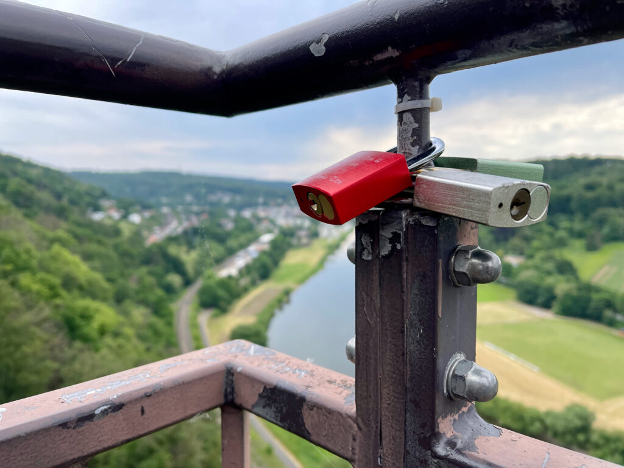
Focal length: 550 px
[request] Next: overall length of the white cable clip at x=419, y=105.
[reply] 0.7 inches
[request] Could you check which is nearer to the camera, the white cable clip at x=419, y=105 or the silver padlock at x=481, y=197?
[reply] The silver padlock
[request] Tell me how far it is between the metal nut at x=473, y=265 and the red padlock at x=353, y=186.
[reply] 2.1 inches
[request] Tell me how wide the metal nut at x=473, y=265 is.
[reply] 0.7 inches
[request] the depth at the metal nut at x=473, y=265?
[reply] 7.7 inches
